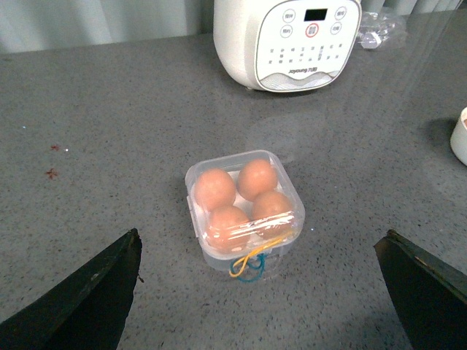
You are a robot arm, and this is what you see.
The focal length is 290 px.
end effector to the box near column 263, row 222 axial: 120 mm.
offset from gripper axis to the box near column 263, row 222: Right: 18 mm and down: 88 mm.
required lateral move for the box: Right.
